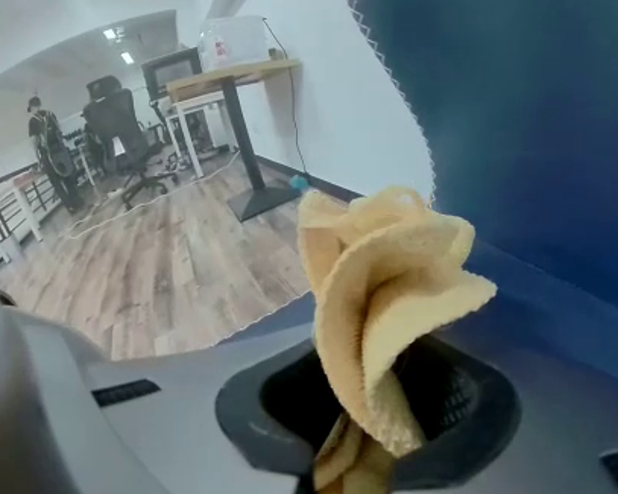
> Work out how far the point at <243, 201> is from the point at <562, 73>. I need it in cm.
140.0 cm
> From where the camera stands, is the point at <204, 233> or the point at <196, 332> closer?
the point at <196, 332>
> depth check: the point at <562, 73> vs the point at <239, 321>, which is farther
the point at <239, 321>
> For the log: distance between the point at <324, 102> and the point at <397, 85>? I need it in cm.
90.5 cm
> Please compute the straight-line distance between the point at <239, 321> and the point at <204, 233>. I need it in cm.
68.2 cm
